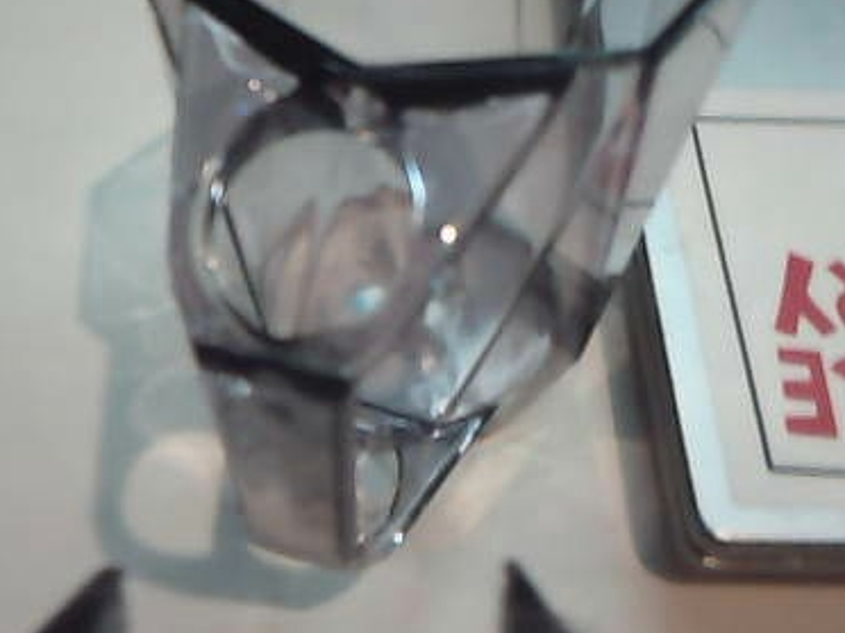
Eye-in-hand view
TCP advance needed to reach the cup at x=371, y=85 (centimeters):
3.2
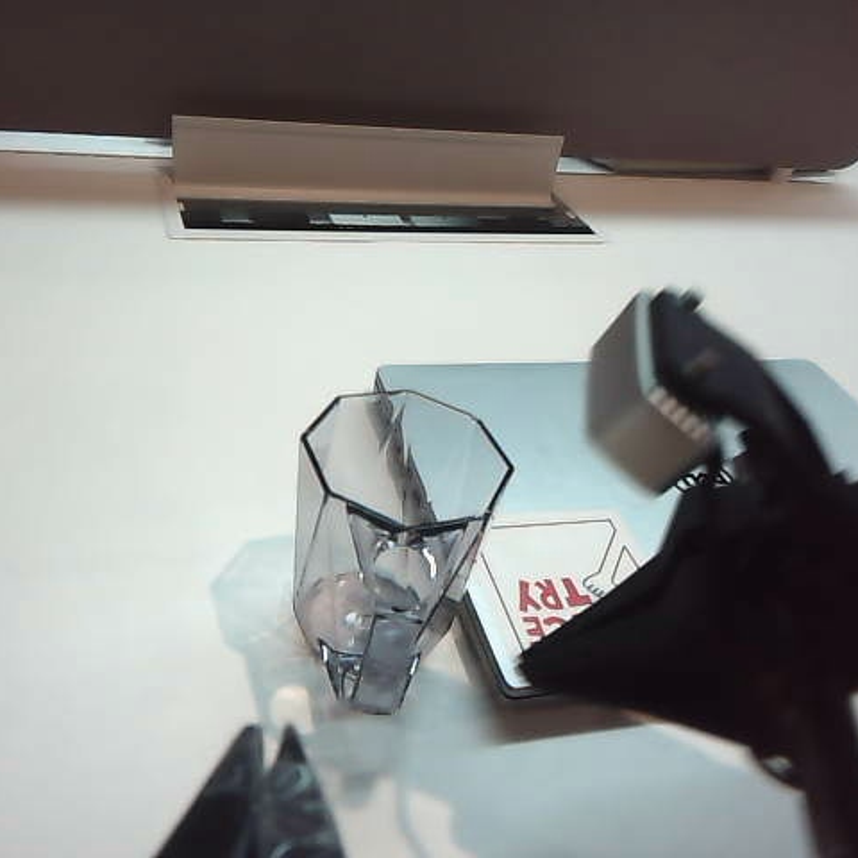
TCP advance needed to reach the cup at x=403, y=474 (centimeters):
23.4
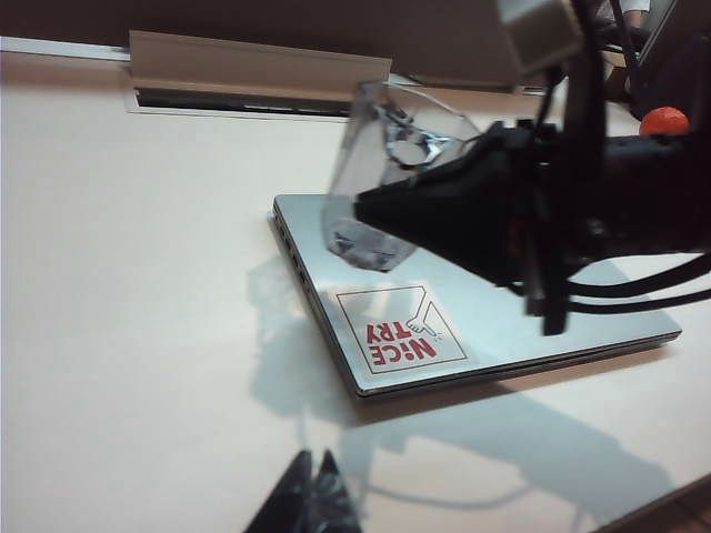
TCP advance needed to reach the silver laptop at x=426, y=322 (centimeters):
24.9
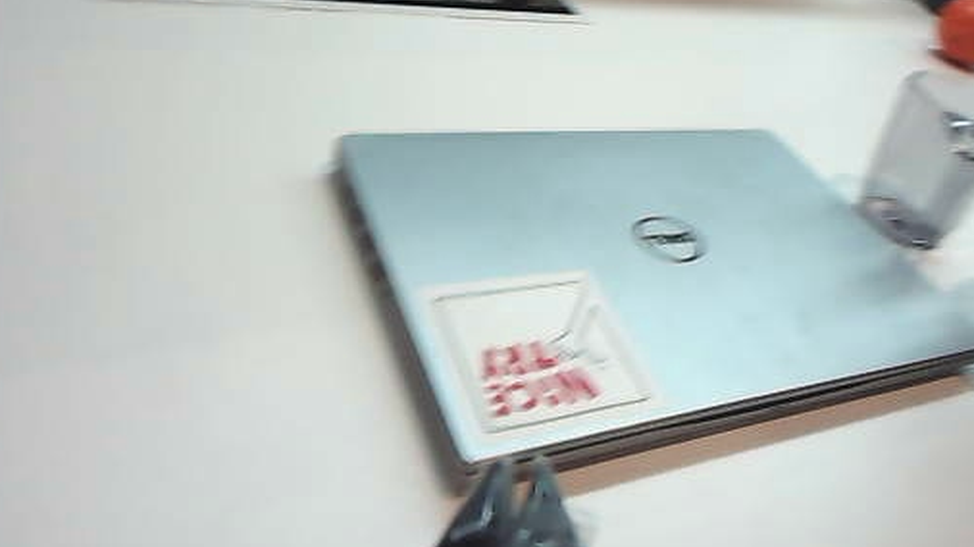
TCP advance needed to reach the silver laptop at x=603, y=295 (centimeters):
27.8
